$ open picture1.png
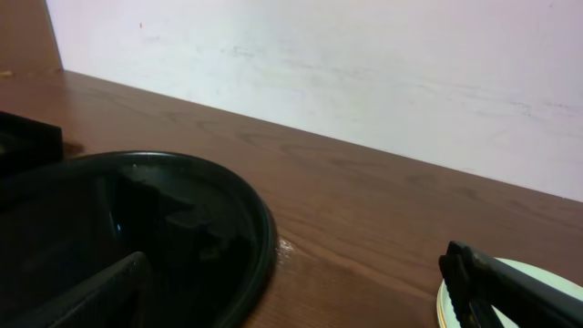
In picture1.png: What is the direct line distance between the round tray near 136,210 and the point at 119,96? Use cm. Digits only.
49.7
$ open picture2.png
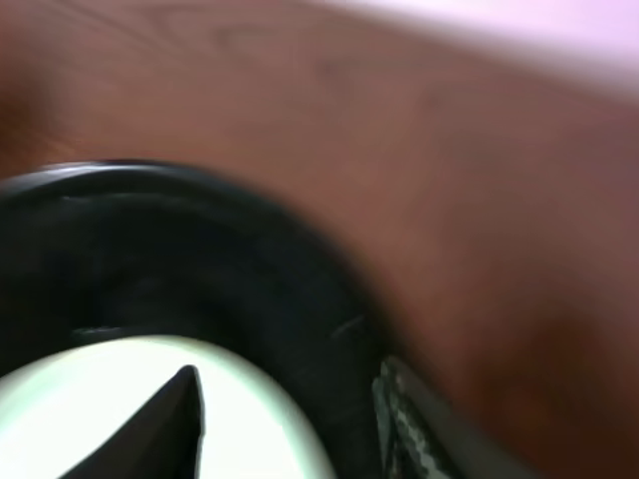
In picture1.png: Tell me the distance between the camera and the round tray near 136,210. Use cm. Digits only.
37.3
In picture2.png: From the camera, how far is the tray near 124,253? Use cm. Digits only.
26.1
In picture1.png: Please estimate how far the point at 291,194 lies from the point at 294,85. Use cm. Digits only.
27.2
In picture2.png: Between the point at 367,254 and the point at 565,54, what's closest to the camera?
point at 367,254
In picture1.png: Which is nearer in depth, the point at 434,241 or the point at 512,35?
point at 434,241
